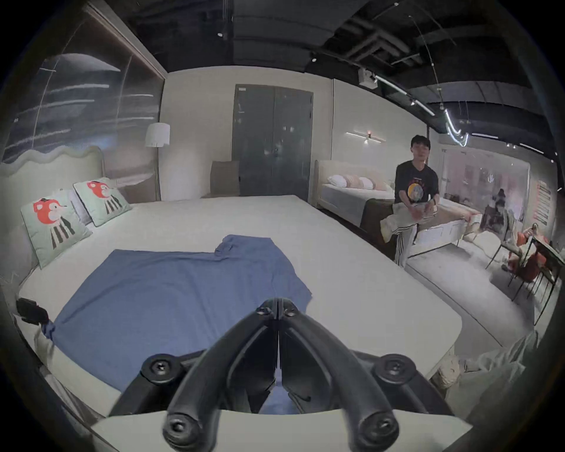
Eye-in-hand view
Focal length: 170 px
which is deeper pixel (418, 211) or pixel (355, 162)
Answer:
Pixel (355, 162).
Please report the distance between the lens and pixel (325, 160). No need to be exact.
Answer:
Approx. 289 cm.
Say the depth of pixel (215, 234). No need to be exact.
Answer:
Approx. 64 cm.
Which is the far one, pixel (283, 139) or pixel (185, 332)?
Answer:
Pixel (283, 139).
